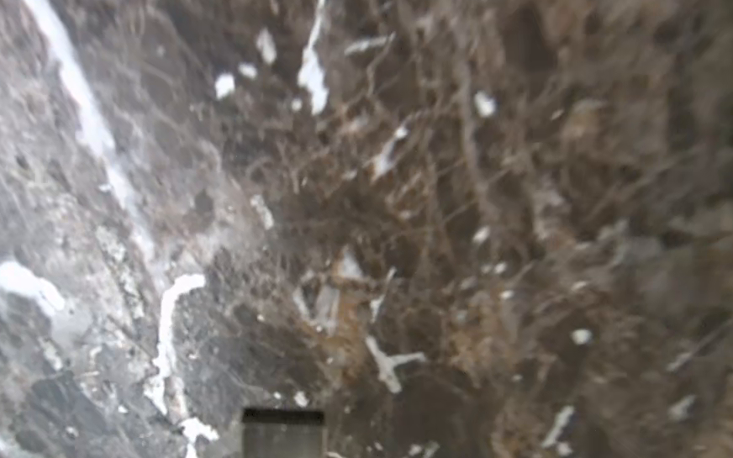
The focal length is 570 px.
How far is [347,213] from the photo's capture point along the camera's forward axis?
4.66 inches

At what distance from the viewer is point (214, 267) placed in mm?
117

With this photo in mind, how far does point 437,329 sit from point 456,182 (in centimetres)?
3.0

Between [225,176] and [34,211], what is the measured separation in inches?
1.61

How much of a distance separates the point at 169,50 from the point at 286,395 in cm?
7.2

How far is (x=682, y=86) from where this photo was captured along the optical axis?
0.122 m

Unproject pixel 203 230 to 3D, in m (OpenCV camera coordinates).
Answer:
(-0.035, 0.001, 0.115)

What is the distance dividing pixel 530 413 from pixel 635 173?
0.052 meters

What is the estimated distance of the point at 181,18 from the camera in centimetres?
10.8

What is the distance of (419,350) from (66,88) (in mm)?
89

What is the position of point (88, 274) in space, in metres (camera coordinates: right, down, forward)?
(-0.060, 0.009, 0.114)

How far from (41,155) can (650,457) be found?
14.8 centimetres

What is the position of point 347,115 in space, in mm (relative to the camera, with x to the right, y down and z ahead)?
(-5, -20, 115)

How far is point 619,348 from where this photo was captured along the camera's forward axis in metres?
0.131

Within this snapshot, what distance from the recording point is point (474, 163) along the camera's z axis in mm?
120

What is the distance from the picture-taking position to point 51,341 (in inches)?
4.54

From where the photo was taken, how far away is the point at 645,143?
12.3 cm

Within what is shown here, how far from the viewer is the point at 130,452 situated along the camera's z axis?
0.122 metres
